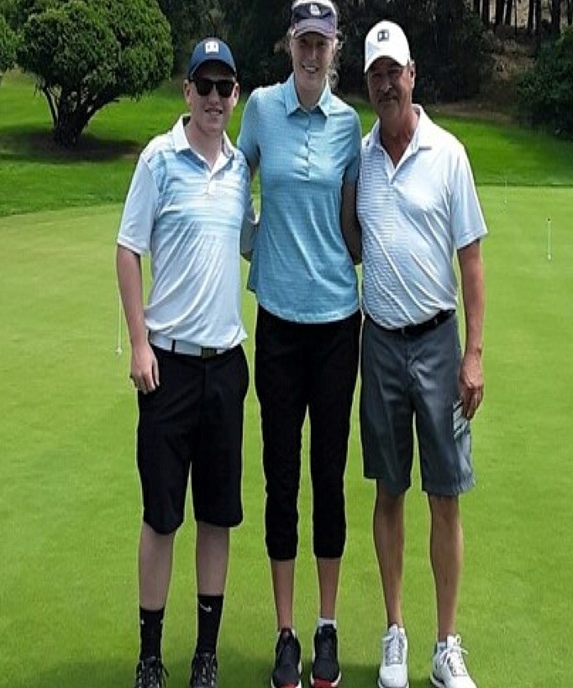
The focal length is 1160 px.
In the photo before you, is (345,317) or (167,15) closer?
(345,317)

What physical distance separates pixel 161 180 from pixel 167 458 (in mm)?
756

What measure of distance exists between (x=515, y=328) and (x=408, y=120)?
14.8ft

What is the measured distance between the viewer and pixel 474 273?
3250mm

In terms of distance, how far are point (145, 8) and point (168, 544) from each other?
2504cm

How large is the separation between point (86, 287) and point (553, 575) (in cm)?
591

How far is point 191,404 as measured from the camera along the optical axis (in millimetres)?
3178

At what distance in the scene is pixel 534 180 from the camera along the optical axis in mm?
23130

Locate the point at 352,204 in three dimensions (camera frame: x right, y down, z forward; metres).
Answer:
(0.19, -0.39, 3.25)

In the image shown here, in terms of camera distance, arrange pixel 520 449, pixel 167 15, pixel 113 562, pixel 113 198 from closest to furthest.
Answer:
pixel 113 562, pixel 520 449, pixel 113 198, pixel 167 15

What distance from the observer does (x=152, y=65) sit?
26133 mm

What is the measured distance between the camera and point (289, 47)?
3.20 metres

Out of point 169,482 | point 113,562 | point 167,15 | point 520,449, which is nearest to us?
point 169,482

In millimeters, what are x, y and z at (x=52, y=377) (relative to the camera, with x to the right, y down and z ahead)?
(-1301, 187, 6448)

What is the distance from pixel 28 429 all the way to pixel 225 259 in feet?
8.76

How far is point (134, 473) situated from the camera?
16.0ft

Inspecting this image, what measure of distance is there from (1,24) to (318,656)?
22.6 meters

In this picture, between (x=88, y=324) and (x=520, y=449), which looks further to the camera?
(x=88, y=324)

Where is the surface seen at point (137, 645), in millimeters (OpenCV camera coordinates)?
(-445, 900, 3441)

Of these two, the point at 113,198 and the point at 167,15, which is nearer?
the point at 113,198

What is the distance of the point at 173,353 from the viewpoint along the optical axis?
3.16 metres

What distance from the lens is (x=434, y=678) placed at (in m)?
3.20

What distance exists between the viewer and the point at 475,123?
105 feet
